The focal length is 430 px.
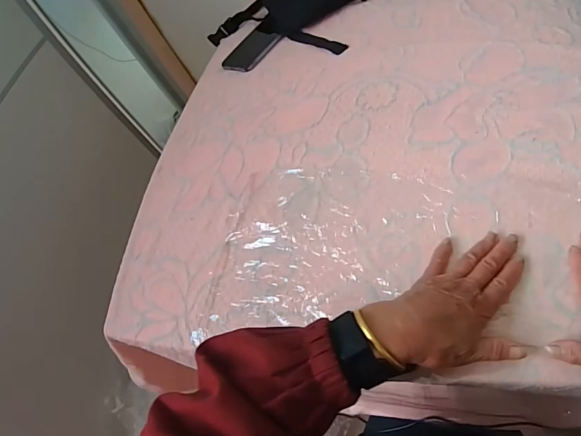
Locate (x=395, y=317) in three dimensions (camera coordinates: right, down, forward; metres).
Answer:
(0.079, 0.075, 0.309)

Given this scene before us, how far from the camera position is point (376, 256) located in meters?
0.426

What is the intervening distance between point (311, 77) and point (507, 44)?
0.950ft

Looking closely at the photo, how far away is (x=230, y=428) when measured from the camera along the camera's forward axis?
0.266 metres

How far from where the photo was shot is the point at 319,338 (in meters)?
0.304

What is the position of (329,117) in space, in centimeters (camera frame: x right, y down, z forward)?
(4.7, -13.3, 55.3)

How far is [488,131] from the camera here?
456mm

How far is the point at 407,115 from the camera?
1.673 feet

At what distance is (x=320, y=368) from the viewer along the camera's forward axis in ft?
0.949

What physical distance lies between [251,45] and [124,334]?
50.2 cm

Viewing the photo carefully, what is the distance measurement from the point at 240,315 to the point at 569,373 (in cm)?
33.9

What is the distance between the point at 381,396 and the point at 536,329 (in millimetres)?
253

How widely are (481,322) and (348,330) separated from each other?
0.117m

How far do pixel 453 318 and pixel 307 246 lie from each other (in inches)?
7.55

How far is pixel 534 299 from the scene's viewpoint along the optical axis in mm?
339

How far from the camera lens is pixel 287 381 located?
0.931 ft

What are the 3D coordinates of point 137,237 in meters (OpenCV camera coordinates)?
(-0.223, 0.021, 0.583)

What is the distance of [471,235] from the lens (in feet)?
1.305
